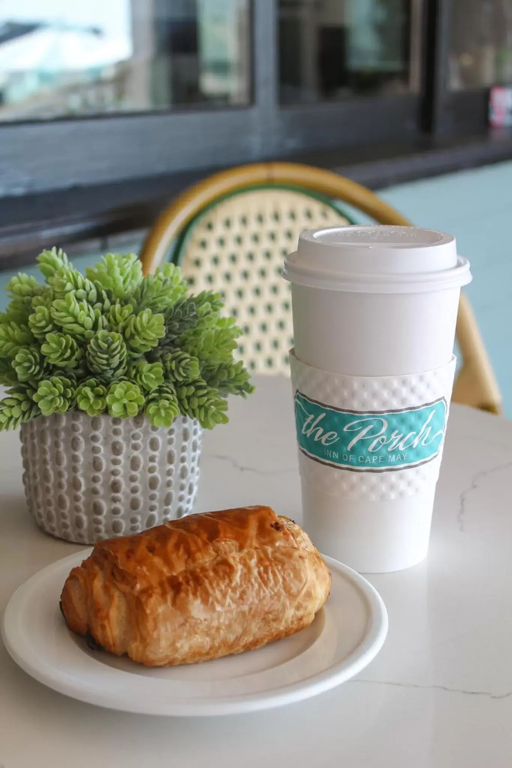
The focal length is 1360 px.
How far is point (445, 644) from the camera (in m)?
0.67
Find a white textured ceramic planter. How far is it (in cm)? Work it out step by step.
Pixel: (108, 474)
Edge pixels: (24, 478), (197, 469)
Size in the image = √((197 − 24)² + (478 − 469)²) = 173 px
Real size ≈ 9.6 cm
Distance = focal length × real size / size in the image = 1360 × 9.6 / 173 = 75.5 cm
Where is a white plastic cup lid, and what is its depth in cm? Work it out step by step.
Pixel: (377, 260)
Edge pixels: (285, 260), (467, 261)
Size in the image = √((467 − 285)² + (261 − 260)²) = 182 px
Real size ≈ 9.3 cm
Distance = focal length × real size / size in the image = 1360 × 9.3 / 182 = 69.5 cm
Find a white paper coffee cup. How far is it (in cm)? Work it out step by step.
Pixel: (376, 383)
Edge pixels: (367, 570), (376, 227)
Size in the image = √((376 − 367)² + (570 − 227)²) = 343 px
Real size ≈ 17.9 cm
Distance = focal length × real size / size in the image = 1360 × 17.9 / 343 = 71.0 cm
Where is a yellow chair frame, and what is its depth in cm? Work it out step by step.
Pixel: (340, 189)
Edge pixels: (202, 180), (497, 383)
Size in the image = √((497 − 202)² + (383 − 180)²) = 358 px
Real size ≈ 35.3 cm
Distance = focal length × real size / size in the image = 1360 × 35.3 / 358 = 134.1 cm
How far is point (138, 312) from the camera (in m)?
0.75
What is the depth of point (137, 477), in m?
0.75
